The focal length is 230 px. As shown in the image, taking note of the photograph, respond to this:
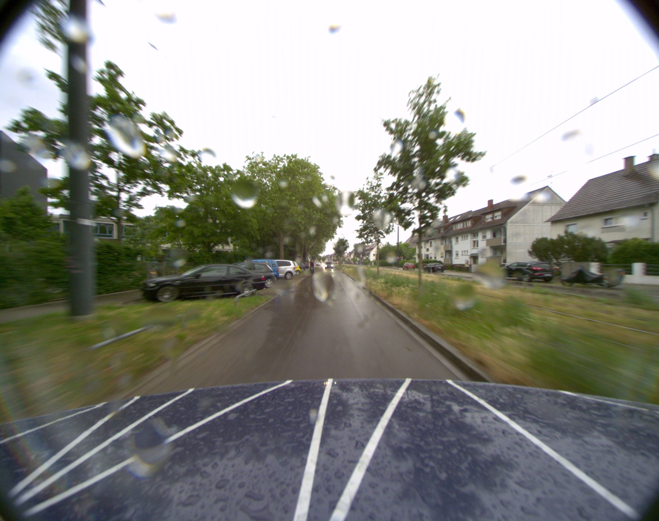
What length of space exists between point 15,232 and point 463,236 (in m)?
53.9

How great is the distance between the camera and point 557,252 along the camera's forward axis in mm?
19817

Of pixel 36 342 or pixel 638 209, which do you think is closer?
pixel 36 342

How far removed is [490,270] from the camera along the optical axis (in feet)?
106

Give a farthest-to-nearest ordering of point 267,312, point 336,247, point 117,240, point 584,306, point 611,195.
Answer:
point 336,247, point 611,195, point 117,240, point 584,306, point 267,312

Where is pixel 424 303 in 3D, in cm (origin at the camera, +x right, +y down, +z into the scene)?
(247, 106, 611)

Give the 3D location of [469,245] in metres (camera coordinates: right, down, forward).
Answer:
(24.57, -3.06, 40.98)

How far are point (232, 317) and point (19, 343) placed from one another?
361 cm

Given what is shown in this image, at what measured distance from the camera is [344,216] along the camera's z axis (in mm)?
27854

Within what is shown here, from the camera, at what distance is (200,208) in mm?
15688

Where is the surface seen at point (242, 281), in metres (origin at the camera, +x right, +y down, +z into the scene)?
(-3.66, 0.76, 9.56)

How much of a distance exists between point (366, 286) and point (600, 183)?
103 ft

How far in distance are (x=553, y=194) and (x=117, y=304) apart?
153 ft

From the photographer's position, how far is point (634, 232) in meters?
19.0

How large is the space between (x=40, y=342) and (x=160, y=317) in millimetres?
2083

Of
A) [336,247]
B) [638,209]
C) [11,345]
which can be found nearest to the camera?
[11,345]

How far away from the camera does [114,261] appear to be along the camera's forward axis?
973 cm

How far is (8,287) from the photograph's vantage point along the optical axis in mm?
6589

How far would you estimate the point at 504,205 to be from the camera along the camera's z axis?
38.1 m

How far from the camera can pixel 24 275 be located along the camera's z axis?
22.8ft

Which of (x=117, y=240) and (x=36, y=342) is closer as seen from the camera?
(x=36, y=342)

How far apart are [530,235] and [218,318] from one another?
40637mm

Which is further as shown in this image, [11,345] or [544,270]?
[544,270]
